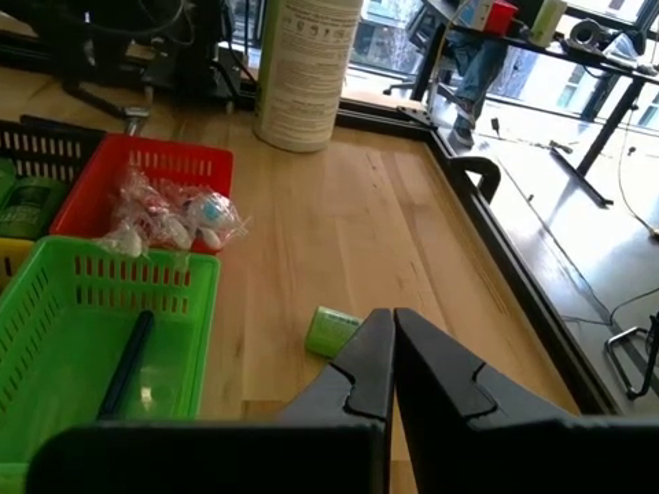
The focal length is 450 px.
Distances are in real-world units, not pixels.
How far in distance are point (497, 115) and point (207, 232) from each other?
11.967 ft

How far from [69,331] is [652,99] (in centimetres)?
484.9

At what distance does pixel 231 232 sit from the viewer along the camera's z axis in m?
0.302

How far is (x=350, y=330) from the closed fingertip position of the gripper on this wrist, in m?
0.228

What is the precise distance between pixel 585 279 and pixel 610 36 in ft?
4.859

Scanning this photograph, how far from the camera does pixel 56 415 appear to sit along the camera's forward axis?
26.1 centimetres

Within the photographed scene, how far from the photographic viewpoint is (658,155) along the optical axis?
152.82 inches

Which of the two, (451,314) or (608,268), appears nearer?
(451,314)

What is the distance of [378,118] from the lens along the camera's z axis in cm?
70.4

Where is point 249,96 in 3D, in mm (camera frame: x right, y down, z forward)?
(-114, -216, 643)

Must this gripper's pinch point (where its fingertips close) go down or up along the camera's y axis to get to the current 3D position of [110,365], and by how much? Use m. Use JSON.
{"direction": "down", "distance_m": 0.058}

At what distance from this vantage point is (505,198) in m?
2.564

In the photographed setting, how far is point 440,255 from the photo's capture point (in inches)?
18.79

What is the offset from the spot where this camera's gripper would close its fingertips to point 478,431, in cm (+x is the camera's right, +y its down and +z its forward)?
(0.1, 0.4, -5.5)

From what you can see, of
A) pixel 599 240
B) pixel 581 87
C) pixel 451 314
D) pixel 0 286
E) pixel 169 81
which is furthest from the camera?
pixel 581 87

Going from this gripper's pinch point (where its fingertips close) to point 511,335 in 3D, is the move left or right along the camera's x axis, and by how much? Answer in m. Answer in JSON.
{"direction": "right", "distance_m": 0.152}

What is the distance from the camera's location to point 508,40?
2164 millimetres

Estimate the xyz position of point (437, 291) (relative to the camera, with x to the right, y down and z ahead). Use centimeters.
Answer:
(10.6, 4.4, 42.8)

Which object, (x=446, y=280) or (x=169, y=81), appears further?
(x=169, y=81)

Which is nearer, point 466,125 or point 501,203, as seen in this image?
point 501,203

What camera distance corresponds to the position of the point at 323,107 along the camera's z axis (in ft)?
1.825

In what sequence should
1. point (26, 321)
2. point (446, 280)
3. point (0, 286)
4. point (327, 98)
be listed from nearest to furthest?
point (26, 321) < point (0, 286) < point (446, 280) < point (327, 98)

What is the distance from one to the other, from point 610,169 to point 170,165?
3.769 metres

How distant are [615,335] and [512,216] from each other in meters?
0.849

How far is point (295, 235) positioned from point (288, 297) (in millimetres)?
87

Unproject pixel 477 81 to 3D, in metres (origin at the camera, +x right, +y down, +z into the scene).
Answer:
(0.959, -1.074, 2.816)

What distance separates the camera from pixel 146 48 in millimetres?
710
